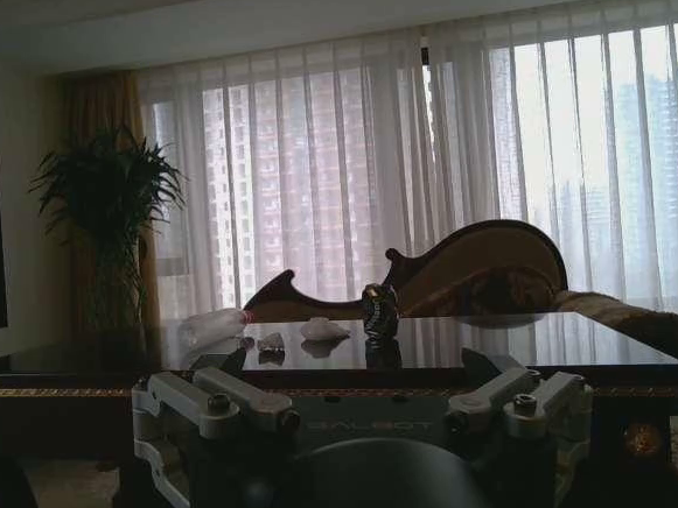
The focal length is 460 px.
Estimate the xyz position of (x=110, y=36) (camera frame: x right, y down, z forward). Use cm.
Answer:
(-126.3, -120.4, 247.6)

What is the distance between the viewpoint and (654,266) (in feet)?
8.602

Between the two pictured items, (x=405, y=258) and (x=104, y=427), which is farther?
(x=405, y=258)

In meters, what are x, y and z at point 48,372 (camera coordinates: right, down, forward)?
(-0.468, 0.191, 0.724)

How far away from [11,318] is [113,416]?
2565 mm

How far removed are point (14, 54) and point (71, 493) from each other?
239.7cm

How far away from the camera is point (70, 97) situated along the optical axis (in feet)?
10.153

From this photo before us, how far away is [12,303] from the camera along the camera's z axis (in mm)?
2692

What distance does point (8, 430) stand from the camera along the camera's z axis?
738mm

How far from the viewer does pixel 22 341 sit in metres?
2.719

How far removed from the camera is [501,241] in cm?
214.3

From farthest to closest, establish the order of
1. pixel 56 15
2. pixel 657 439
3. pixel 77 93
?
pixel 77 93 → pixel 56 15 → pixel 657 439

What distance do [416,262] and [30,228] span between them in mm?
2408

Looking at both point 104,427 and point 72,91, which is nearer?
point 104,427

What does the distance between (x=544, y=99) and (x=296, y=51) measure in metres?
1.582

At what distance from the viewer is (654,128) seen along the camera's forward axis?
103.47 inches

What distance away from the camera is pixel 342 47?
2.929 m

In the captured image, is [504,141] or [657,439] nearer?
[657,439]

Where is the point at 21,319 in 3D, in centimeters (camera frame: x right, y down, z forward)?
(-194.5, 40.5, 275.1)

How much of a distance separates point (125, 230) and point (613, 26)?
302.1 cm

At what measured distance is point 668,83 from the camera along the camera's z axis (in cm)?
261.4

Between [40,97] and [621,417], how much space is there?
3517mm

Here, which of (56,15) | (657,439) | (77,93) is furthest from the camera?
(77,93)
